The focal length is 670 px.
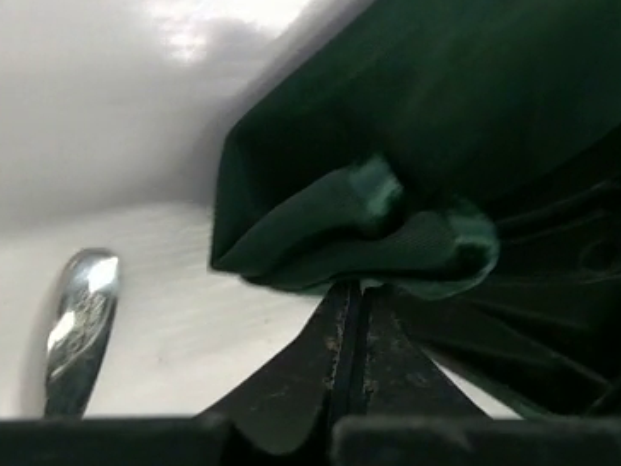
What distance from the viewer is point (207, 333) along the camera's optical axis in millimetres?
192

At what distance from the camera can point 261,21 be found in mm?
149

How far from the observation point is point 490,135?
0.196 meters

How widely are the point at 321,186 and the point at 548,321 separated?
3.10 inches

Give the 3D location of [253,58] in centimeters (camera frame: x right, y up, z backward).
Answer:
(-1.3, 3.9, -15.3)

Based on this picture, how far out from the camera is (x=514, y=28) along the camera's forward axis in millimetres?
180

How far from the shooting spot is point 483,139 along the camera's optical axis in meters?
0.195

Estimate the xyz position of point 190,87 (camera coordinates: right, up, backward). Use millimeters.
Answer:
(-26, 32, -150)

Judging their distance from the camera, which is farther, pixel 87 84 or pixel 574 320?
pixel 574 320

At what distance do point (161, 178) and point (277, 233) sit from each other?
1.37 inches

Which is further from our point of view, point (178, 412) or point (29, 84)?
point (178, 412)

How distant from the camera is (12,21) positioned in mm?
128

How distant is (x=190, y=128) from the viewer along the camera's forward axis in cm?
15.6

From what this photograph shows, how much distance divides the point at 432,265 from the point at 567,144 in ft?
0.321

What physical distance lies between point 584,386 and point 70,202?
5.38 inches

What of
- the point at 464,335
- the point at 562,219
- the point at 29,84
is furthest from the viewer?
the point at 464,335

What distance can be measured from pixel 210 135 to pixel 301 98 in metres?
0.023

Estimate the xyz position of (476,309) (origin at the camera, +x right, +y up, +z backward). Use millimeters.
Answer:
(45, -21, -178)

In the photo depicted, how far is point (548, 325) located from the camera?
0.174 metres

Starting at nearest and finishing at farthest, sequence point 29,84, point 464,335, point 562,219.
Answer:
1. point 29,84
2. point 562,219
3. point 464,335

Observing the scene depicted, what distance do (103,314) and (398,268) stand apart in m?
0.077

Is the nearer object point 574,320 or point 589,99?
point 574,320

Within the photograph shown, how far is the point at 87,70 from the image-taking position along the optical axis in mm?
139
